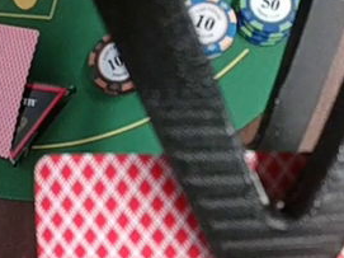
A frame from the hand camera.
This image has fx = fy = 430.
Distance of the red-black triangular marker located at [42, 116] relative to the spot at [277, 162]?
Answer:
Just about 23.2 cm.
Distance of the spot at [239, 247] relative to the spot at [37, 95]?
Answer:
Just about 24.3 cm.
Distance of the spot at [261, 76] relative to the spot at [277, 2]?
Answer:
Just about 5.0 cm.
Distance of the spot at [146, 204] relative to the spot at [10, 112]?
Answer:
Just about 23.4 cm.
Need the closer of the spot at [277, 162] and the red-black triangular marker located at [42, 116] to the camera.
Answer:
The spot at [277, 162] is the nearer one.
Distance of the spot at [277, 2] from the lens?
Answer:
26.3 cm from the camera.
What's the range from the camera to the spot at [10, 112]?
Answer:
I'd estimate 27.7 cm.
